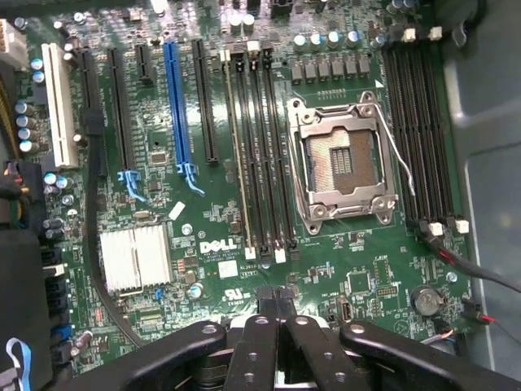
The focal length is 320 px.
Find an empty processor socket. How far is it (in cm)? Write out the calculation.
Location: (345, 163)
Endpoints: (333, 105), (348, 217)
Apparent size = sqrt((348 - 333)^2 + (217 - 105)^2) = 113 px
True size ≈ 8.4 cm
Distance from the camera = focal length * true size / apparent size = 320 * 8.4 / 113 = 23.8 cm
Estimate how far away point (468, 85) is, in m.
0.233
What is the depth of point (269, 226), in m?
0.235
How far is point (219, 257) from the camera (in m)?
0.237
